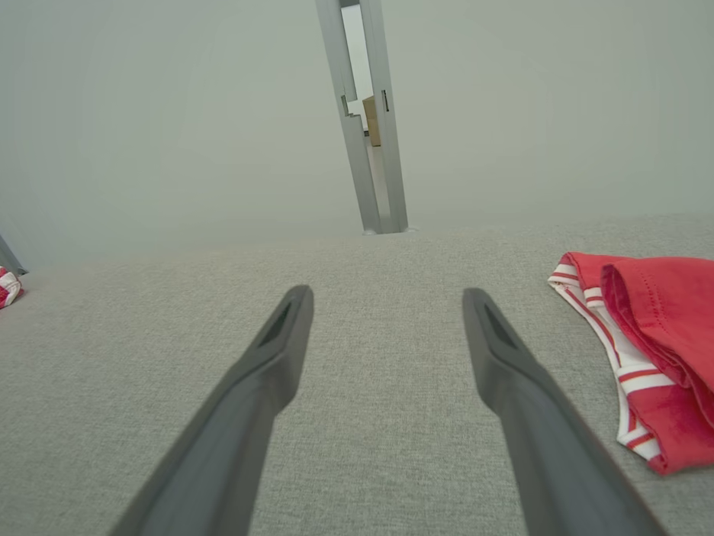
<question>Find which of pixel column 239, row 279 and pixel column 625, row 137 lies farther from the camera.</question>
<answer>I think pixel column 625, row 137.</answer>
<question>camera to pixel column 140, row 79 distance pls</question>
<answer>About 71.5 centimeters from the camera.</answer>
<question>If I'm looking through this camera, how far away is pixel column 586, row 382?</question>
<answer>Its depth is about 21.9 centimeters.</answer>
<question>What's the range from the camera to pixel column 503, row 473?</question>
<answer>Estimated at 18.6 centimeters.</answer>
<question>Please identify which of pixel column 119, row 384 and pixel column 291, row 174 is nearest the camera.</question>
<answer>Looks like pixel column 119, row 384.</answer>
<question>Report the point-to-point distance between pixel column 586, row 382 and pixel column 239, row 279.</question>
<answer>Just about 33.3 centimeters.</answer>
